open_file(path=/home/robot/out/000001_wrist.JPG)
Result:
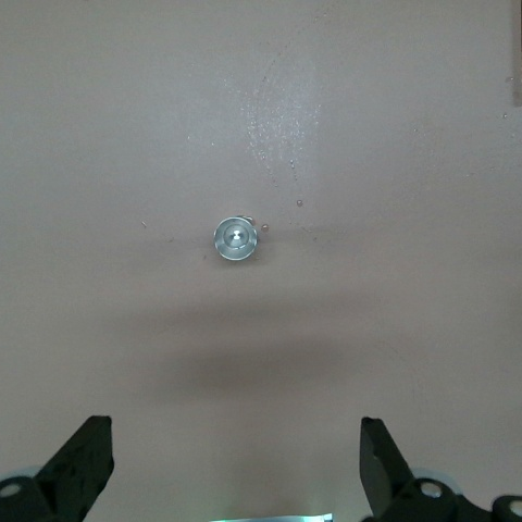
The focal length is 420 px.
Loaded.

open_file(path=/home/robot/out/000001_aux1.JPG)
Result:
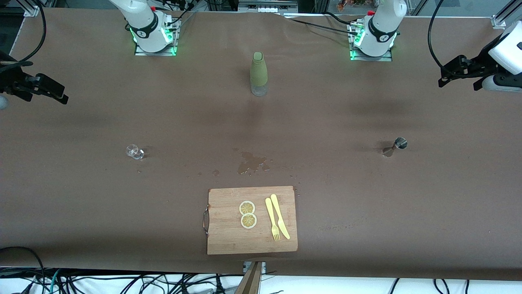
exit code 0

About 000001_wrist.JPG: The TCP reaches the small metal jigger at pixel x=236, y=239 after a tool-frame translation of 0.021 m to the left, 0.064 m up and 0.313 m forward.
